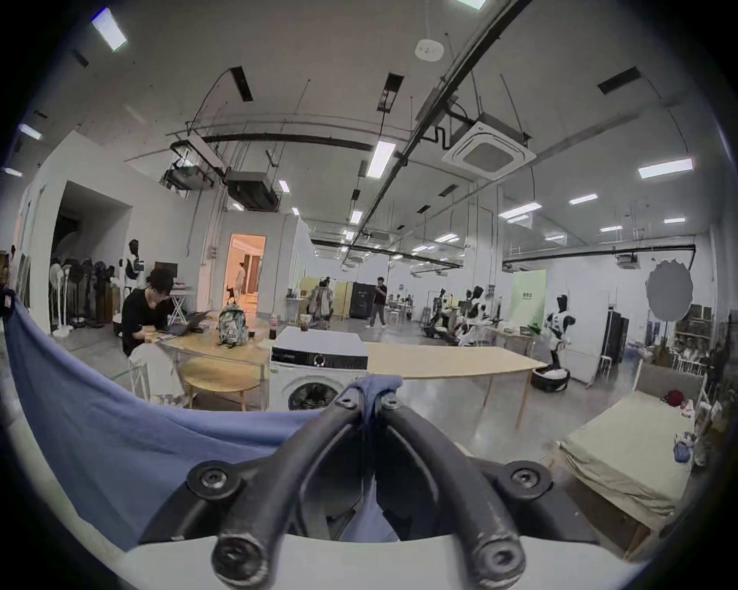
Operator: So how far away from us is the spot at pixel (325, 167) in this picture, in centimetres?
Robot: 639 centimetres
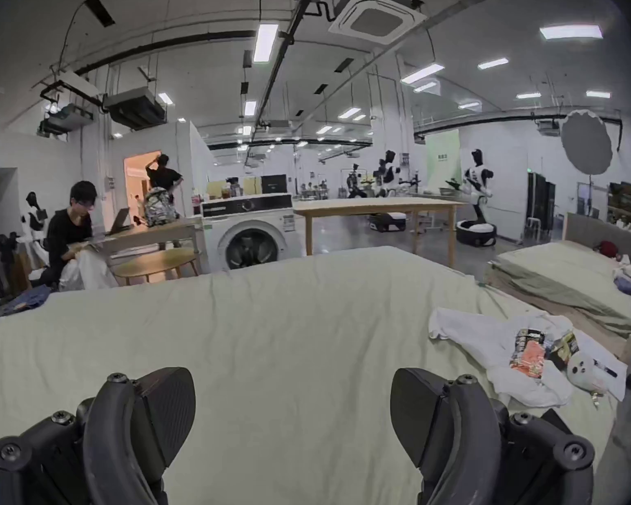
Operator: So how far away from us is the spot at pixel (264, 235) in this picture, in centimetres?
Robot: 152 centimetres
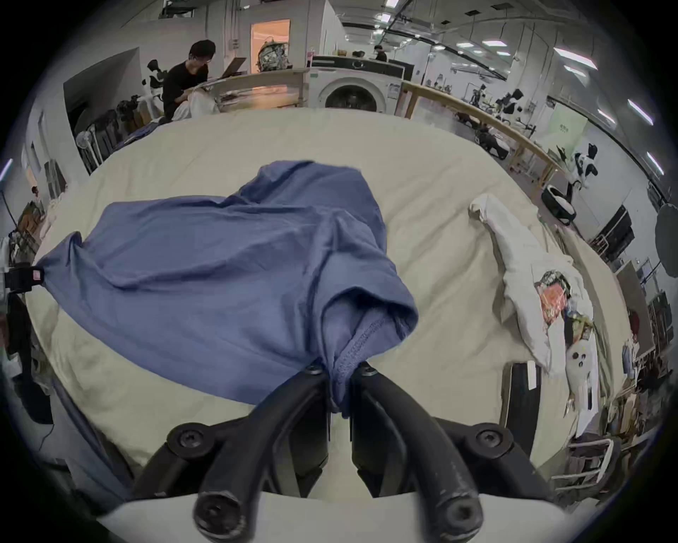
Operator: So how far away from us is the spot at pixel (478, 210) in this picture, in centimetres?
Robot: 31 centimetres
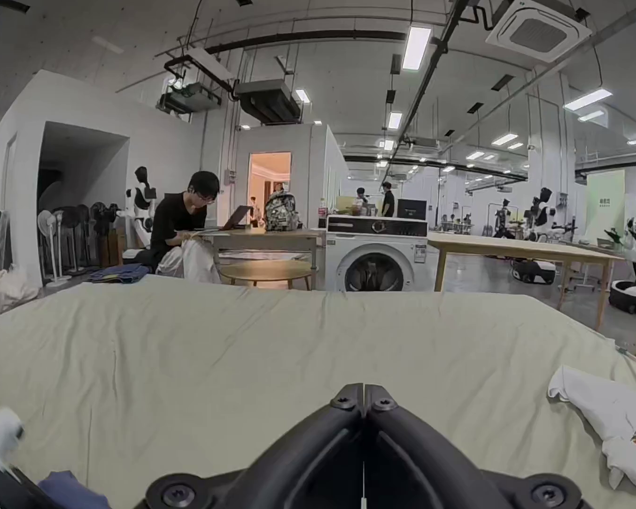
Operator: So how far away from us is the spot at pixel (418, 64) in this picture, in centimetres?
Robot: 343 centimetres
